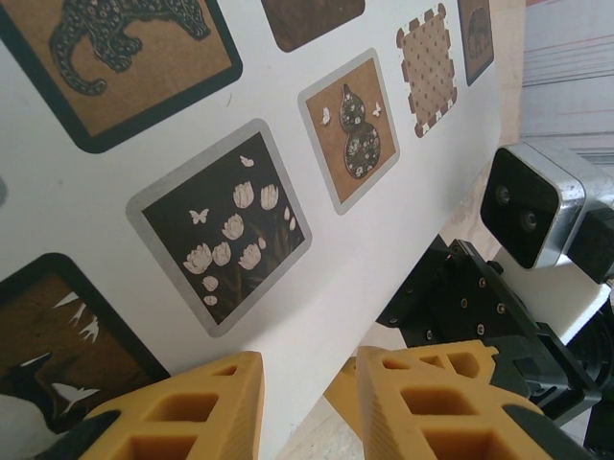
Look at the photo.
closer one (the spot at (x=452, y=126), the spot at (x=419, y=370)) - the spot at (x=419, y=370)
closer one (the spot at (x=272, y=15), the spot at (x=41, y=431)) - the spot at (x=41, y=431)
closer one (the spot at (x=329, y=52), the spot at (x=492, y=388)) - the spot at (x=492, y=388)
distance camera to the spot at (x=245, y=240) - 9 cm
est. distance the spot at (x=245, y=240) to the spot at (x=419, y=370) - 5 cm
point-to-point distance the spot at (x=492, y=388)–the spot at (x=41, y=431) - 8 cm
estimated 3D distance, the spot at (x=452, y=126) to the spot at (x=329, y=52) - 8 cm
